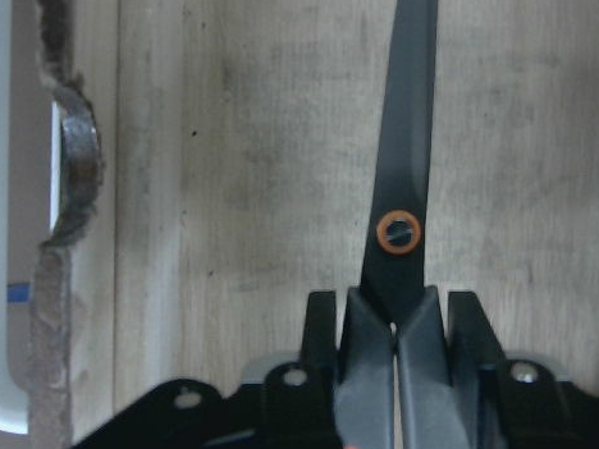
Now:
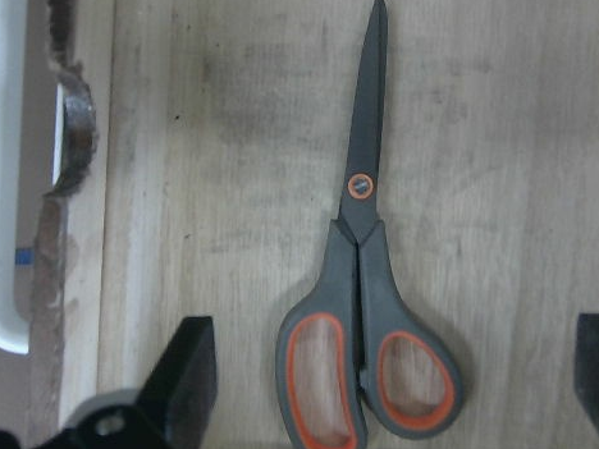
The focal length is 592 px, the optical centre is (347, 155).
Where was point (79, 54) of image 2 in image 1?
[79, 64]
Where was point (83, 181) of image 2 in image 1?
[88, 222]
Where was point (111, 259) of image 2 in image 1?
[126, 311]
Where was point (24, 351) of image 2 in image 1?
[22, 431]
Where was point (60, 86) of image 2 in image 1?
[56, 104]
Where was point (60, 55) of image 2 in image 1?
[56, 67]
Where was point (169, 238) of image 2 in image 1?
[190, 276]
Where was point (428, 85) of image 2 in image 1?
[487, 84]
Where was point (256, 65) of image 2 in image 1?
[285, 69]
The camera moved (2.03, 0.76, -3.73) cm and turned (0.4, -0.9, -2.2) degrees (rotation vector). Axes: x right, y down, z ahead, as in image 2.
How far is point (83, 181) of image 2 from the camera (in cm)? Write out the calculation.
In image 1: (88, 222)
Lens distortion: small
Corrected for the turn = (88, 222) rotated by (-0.4, 0.9, 2.2) degrees = (96, 216)
Parallax in y = 216 - 181 = 35 px
Pixels from centre = 216 - 155 = 61 px
Depth = (focal length × move down - pixels from centre × move ahead) / parallax = (592 × 0.76 - 61 × (-3.73)) / 35 = (449.92 - (-227.53)) / 35 = 677.45 / 35 = 19.4 cm
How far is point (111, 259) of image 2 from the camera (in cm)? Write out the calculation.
In image 1: (126, 311)
Lens distortion: small
Corrected for the turn = (126, 311) rotated by (-0.4, 0.9, 2.2) degrees = (130, 306)
Parallax in y = 306 - 259 = 47 px
Pixels from centre = 306 - 155 = 151 px
Depth = (focal length × move down - pixels from centre × move ahead) / parallax = (592 × 0.76 - 151 × (-3.73)) / 47 = (449.92 - (-563.23)) / 47 = 1013.15 / 47 = 21.6 cm
